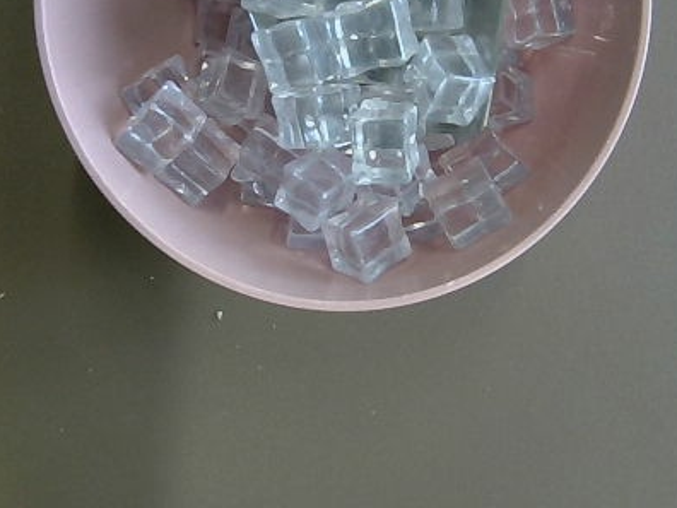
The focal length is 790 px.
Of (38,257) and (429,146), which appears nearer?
(429,146)

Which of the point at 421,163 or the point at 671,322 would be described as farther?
the point at 671,322

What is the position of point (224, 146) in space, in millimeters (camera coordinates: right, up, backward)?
(-43, 41, -299)

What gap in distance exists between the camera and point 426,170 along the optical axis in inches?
11.46

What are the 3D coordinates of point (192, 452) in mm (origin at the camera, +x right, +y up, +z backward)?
(-68, -93, -375)

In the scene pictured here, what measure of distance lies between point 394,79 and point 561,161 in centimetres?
6.8

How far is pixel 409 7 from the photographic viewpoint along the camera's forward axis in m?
0.262

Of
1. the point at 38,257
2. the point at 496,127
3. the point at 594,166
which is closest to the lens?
the point at 594,166

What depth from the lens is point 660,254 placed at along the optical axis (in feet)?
1.217

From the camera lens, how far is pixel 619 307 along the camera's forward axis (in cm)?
37.4

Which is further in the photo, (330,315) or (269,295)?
(330,315)

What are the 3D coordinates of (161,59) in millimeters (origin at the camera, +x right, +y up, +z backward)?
(-74, 81, -323)

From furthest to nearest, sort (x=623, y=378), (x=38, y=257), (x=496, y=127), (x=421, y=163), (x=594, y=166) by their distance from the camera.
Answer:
(x=623, y=378)
(x=38, y=257)
(x=496, y=127)
(x=421, y=163)
(x=594, y=166)

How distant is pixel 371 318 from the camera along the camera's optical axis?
36.9 cm

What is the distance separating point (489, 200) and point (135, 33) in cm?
15.4

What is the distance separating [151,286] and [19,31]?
0.127 meters

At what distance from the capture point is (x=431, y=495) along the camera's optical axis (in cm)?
38.4

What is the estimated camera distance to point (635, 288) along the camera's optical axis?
37.3 centimetres

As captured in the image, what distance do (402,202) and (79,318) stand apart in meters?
0.168

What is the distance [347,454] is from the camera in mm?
379

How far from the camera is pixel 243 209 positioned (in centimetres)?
32.0

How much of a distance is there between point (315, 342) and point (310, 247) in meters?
0.081

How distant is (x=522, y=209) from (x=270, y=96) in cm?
10.2
